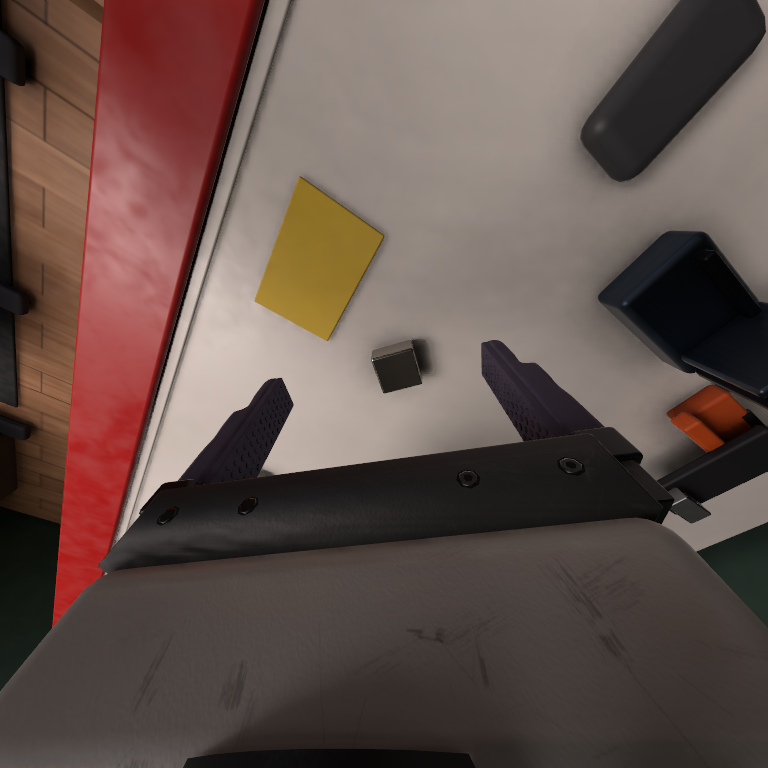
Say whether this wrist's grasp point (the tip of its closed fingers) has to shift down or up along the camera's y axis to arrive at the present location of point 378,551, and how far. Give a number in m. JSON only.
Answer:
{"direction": "down", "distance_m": 0.035}

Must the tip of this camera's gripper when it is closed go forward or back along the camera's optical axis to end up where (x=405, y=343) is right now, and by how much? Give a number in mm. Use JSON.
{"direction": "forward", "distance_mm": 160}

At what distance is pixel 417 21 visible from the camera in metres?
0.195

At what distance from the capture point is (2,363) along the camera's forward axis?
1.213m

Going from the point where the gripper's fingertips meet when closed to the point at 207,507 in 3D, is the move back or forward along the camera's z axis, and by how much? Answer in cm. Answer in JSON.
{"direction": "back", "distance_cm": 8.8}

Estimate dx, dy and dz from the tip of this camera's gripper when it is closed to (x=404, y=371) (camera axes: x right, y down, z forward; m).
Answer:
(0.025, -0.010, 0.160)

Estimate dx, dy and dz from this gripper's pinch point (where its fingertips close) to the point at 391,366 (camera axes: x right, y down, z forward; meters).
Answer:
(0.010, -0.015, 0.156)

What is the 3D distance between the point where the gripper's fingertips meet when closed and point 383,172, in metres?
0.204

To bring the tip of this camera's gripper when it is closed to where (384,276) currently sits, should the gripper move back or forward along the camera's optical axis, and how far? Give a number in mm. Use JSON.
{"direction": "forward", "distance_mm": 133}

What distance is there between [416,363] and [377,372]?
46mm

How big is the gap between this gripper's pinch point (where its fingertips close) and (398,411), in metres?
0.229

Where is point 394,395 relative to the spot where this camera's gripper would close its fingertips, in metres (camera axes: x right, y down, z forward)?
(0.016, 0.020, 0.210)

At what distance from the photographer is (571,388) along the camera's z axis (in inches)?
13.93

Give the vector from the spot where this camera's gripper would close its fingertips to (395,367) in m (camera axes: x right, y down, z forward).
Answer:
(0.015, -0.014, 0.157)

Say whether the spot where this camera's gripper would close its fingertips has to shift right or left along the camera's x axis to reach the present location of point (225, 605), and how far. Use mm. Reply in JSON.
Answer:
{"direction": "left", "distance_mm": 25}

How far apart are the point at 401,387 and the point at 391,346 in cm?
5.0

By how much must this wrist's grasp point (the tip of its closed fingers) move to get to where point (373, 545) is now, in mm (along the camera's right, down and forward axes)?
(0, 35, -103)

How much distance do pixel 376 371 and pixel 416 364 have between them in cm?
4.7

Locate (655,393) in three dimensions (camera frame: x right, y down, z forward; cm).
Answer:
(36.0, 1.3, 35.6)

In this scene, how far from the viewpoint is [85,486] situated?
448 millimetres
